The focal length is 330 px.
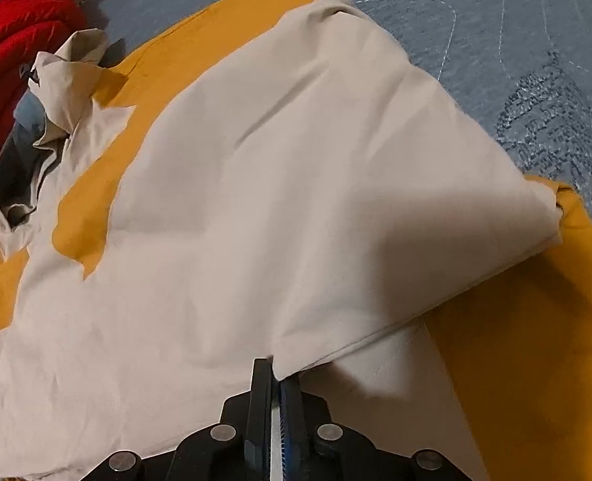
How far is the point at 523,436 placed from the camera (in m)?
0.079

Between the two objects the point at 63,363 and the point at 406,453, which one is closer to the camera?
the point at 406,453

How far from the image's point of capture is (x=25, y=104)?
0.218 m

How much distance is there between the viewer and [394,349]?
0.108 m

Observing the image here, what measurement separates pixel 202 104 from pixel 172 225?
0.057m

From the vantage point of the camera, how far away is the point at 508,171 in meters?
0.082

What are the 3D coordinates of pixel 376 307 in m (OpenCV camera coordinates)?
(0.025, 0.020, 0.095)

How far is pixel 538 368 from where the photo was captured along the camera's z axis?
3.29 inches

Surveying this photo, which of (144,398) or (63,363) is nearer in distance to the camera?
(144,398)

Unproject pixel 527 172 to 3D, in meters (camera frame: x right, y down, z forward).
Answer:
(0.103, -0.034, 0.116)

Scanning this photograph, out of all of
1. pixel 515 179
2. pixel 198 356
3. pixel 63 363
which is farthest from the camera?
pixel 63 363

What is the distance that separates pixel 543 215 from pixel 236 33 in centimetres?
21.4

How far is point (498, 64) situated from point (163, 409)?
0.247 metres

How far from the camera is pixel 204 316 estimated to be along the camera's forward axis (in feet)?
0.413

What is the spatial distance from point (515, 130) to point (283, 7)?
166 millimetres

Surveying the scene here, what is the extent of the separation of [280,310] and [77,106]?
0.251 m

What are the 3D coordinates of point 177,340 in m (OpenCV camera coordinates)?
(-0.053, 0.044, 0.133)

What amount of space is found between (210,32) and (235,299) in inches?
8.29

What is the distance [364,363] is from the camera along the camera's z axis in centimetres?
11.1

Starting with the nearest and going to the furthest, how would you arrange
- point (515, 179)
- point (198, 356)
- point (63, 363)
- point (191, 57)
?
point (515, 179), point (198, 356), point (63, 363), point (191, 57)

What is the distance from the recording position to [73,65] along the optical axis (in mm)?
200

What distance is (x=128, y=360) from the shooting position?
0.145 m

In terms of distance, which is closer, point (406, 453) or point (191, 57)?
point (406, 453)
